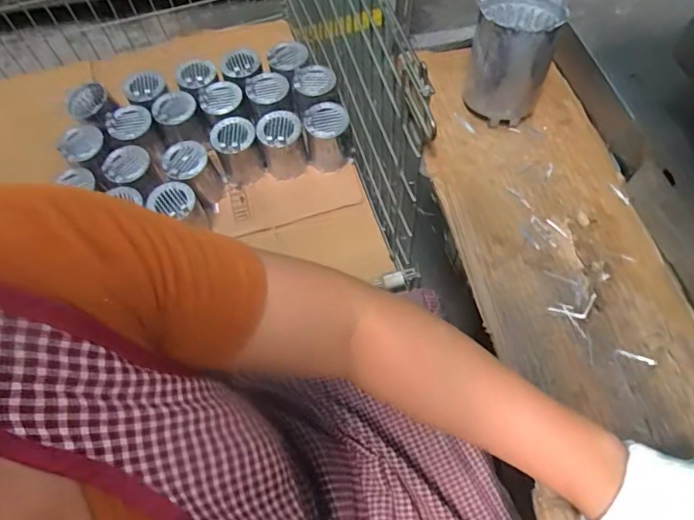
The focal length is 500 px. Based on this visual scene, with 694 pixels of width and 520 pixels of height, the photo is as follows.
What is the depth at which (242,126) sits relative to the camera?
0.984 meters

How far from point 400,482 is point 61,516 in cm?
42.1

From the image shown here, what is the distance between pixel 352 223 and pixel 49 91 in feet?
3.231

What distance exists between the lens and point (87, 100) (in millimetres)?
1038

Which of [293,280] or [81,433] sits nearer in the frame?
[81,433]

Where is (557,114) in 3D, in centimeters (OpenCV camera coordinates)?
(25.3, -17.6, 60.8)

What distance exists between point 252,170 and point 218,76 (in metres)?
0.204

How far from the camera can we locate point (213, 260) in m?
0.299

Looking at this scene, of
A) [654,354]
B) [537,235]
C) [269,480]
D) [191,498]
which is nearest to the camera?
[191,498]

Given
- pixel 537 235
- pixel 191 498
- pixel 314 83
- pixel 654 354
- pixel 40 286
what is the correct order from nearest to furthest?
pixel 40 286, pixel 191 498, pixel 654 354, pixel 537 235, pixel 314 83

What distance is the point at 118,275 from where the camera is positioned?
249 mm

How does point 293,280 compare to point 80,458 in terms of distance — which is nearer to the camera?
point 80,458

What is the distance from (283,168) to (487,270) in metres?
0.637

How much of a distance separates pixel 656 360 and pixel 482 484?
0.881 ft

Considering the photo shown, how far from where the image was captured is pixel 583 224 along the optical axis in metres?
0.542

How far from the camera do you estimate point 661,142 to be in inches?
19.70

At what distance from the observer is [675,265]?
1.647 ft

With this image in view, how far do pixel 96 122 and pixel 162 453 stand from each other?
0.942 m

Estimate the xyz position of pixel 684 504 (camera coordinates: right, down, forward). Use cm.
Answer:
(21.0, 15.3, 31.5)

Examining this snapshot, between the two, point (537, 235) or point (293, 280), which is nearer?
point (293, 280)

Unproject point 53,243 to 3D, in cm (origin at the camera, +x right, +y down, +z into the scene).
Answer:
(-13.7, -0.8, 23.5)

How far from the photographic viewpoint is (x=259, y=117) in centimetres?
100.7

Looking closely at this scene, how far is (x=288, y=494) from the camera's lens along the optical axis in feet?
1.069
